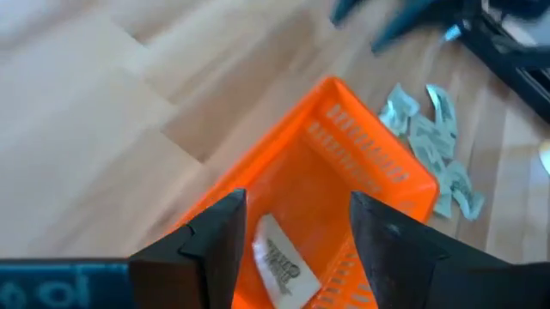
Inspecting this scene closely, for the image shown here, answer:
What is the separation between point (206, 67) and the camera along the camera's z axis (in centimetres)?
22.2

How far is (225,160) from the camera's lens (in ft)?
0.664

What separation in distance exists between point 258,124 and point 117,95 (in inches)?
3.98

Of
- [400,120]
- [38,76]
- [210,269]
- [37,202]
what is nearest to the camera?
[210,269]

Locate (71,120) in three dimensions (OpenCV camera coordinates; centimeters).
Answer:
(-12.8, -2.3, 17.2)

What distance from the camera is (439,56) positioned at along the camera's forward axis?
1.195ft

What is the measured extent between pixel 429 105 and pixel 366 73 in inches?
3.52

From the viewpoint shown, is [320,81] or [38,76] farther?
[320,81]

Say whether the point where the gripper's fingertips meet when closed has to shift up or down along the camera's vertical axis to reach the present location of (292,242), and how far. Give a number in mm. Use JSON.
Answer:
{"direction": "down", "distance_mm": 42}

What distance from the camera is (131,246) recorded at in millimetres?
163

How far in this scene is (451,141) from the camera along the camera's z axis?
0.309 metres

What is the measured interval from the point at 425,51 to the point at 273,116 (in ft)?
0.828

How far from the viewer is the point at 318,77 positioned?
0.870ft

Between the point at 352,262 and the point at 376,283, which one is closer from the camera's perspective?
the point at 376,283

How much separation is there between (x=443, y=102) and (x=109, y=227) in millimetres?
355

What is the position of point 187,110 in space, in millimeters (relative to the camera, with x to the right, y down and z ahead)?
(-65, -35, 204)

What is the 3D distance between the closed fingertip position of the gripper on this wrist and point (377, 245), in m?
0.034

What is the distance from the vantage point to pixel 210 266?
0.217 ft

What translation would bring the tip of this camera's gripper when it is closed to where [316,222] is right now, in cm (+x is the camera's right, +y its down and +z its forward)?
(2.0, 3.1, 10.3)

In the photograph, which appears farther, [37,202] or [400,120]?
[400,120]

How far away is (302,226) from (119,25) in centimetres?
20.2

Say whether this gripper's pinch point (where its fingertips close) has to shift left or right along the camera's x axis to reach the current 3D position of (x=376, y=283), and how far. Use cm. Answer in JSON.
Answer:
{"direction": "right", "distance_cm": 2.1}

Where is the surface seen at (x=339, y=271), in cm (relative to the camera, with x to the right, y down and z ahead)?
(4.4, 8.0, 19.3)

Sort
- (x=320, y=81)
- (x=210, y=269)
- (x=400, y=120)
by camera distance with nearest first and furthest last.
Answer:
(x=210, y=269)
(x=320, y=81)
(x=400, y=120)

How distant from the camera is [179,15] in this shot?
228 mm

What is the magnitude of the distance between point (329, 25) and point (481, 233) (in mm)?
269

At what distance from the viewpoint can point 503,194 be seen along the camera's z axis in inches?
12.52
